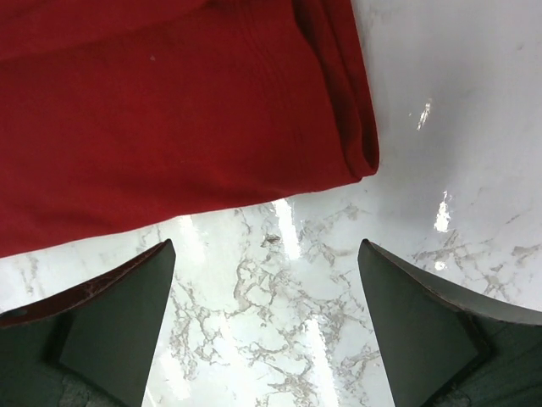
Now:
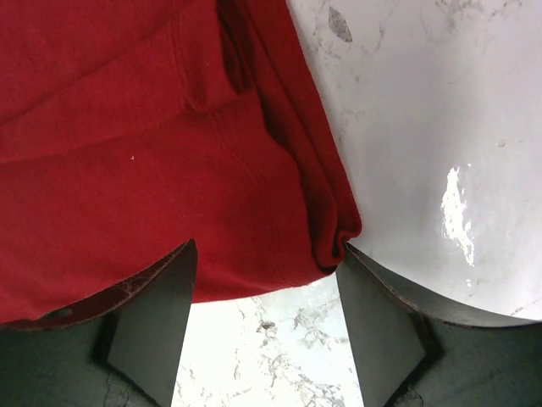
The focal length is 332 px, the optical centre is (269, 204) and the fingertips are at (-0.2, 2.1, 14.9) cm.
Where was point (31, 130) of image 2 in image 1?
[48, 20]
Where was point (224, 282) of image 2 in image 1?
[237, 189]
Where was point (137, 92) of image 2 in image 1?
out of view
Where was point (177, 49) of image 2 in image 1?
out of view
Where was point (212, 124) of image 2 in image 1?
[238, 17]
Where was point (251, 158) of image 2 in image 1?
[276, 56]
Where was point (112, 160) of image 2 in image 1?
[128, 57]
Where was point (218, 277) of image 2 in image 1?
[231, 184]
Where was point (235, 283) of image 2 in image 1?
[248, 189]
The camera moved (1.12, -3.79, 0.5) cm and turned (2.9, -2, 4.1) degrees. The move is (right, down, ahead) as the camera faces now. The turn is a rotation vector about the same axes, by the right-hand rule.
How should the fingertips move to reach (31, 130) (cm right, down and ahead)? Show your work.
Match in image 1: (48, 20)
Lens distortion: small
Corrected for the turn = (48, 20) rotated by (-2.9, 2, -4.1) degrees = (58, 60)
Disparity in y = 60 - 130 = -70 px
Pixels from centre = 60 - 204 = -144 px
Depth = (focal length · move down - pixels from centre · move ahead) / disparity = (332 · (-3.79) - (-144) · 0.5) / (-70) = (-1258.28 - (-72)) / (-70) = -1186.28 / (-70) = 16.9 cm
Right of the camera = (x - centre x) · depth / focal length = (31 - 269) · 16.9 / 332 = -12.1 cm
Down from the camera = (y - centre y) · depth / focal length = (130 - 204) · 16.9 / 332 = -3.8 cm
Offset = (right, down, depth) - fingertips = (-12.1, -3.8, 16.9) - (-0.2, 2.1, 14.9) = (-11.9, -5.9, 2.0) cm
If I closed now, would that point be between the fingertips? no
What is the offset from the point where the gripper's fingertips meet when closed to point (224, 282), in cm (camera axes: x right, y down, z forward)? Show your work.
Match in image 1: (237, 189)
Lens distortion: small
Corrected for the turn = (237, 189) rotated by (-2.9, 2, -4.1) degrees = (248, 208)
Disparity in y = 208 - 282 = -74 px
Pixels from centre = 208 - 204 = 4 px
Depth = (focal length · move down - pixels from centre · move ahead) / disparity = (332 · (-3.79) - 4 · 0.5) / (-74) = (-1258.28 - 2) / (-74) = -1260.28 / (-74) = 17.0 cm
Right of the camera = (x - centre x) · depth / focal length = (224 - 269) · 17.0 / 332 = -2.3 cm
Down from the camera = (y - centre y) · depth / focal length = (282 - 204) · 17.0 / 332 = 4.0 cm
Offset = (right, down, depth) - fingertips = (-2.3, 4.0, 17.0) - (-0.2, 2.1, 14.9) = (-2.1, 1.9, 2.1) cm
If I closed now, would that point be between the fingertips? no
